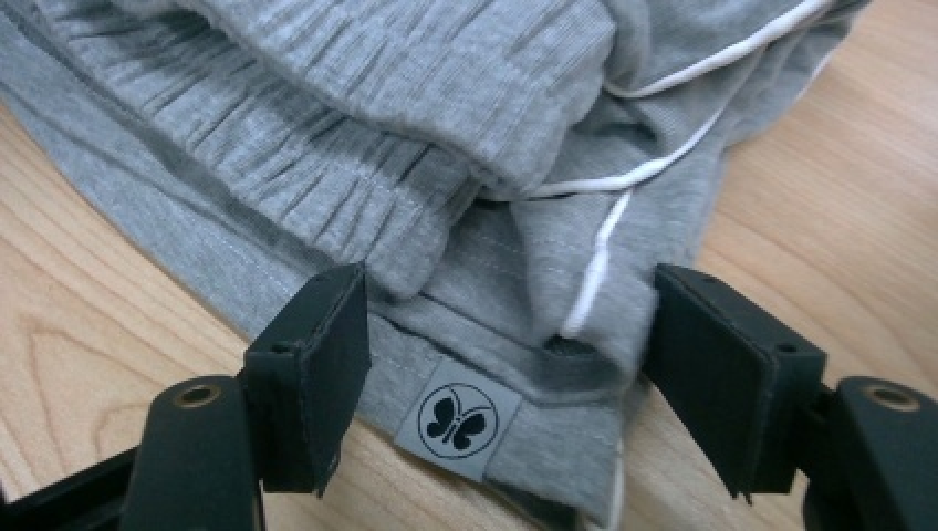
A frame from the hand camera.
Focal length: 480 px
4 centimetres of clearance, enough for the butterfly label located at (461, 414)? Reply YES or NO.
YES
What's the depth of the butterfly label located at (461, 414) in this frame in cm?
10.1 centimetres
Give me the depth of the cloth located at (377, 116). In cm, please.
9.7 centimetres
